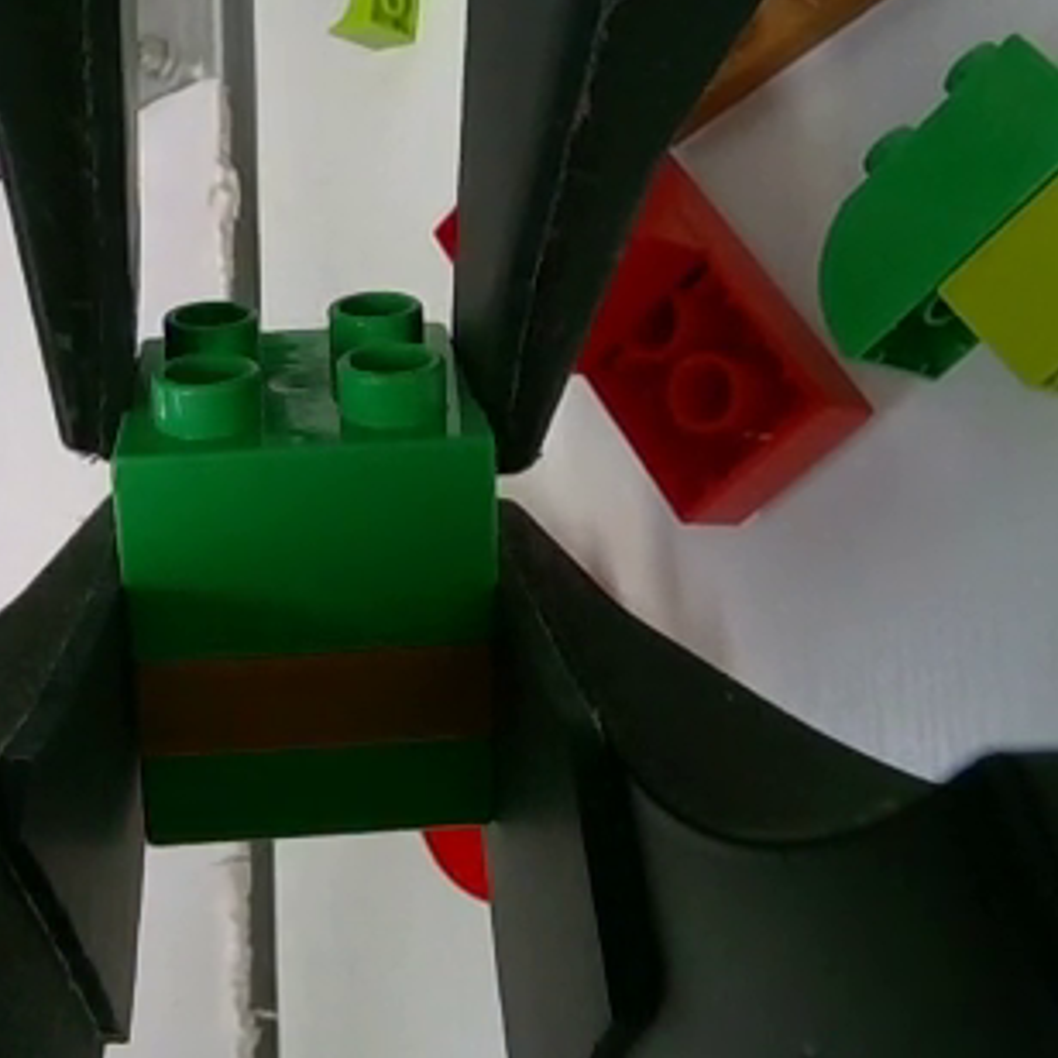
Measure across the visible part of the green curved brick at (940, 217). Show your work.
True size ≈ 4.8 cm
Edge pixels: (854, 356), (1042, 56)
Size in pixels = √((1042 − 854)² + (356 − 56)²) = 354 px
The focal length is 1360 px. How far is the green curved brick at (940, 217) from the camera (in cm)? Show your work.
Distance = focal length × true size / size in pixels = 1360 × 4.8 / 354 = 18.4 cm
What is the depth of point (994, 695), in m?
0.205
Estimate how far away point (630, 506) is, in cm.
25.3
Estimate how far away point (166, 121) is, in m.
0.360
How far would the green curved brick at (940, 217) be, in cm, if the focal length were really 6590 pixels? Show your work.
Distance = focal length × true size / size in pixels = 6590 × 4.8 / 354 = 89.4 cm
